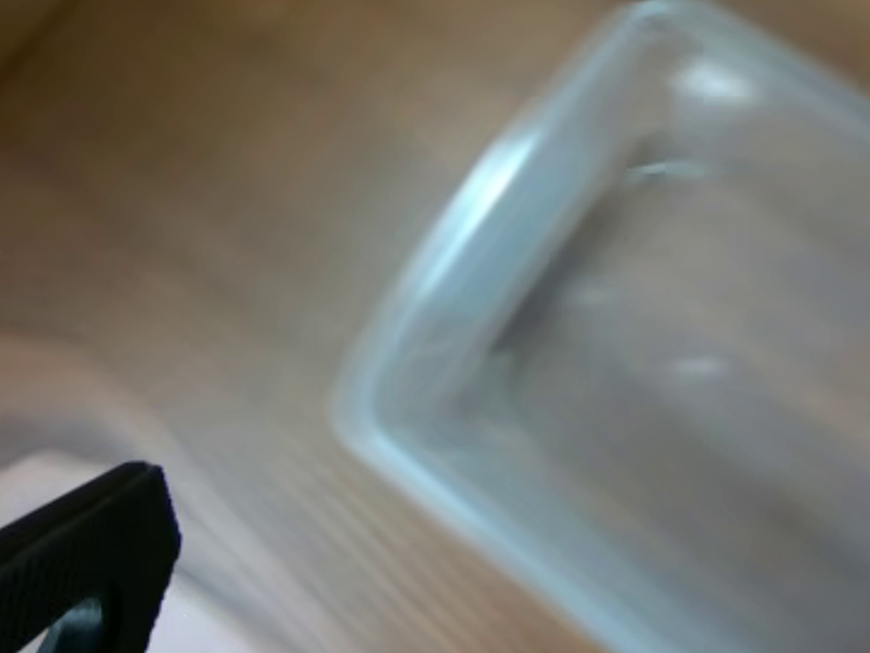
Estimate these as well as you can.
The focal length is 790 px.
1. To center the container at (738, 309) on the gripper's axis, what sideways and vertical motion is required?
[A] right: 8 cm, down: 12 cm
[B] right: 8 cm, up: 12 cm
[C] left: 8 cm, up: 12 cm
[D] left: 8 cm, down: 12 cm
A
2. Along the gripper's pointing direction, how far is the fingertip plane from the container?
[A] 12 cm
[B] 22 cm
B
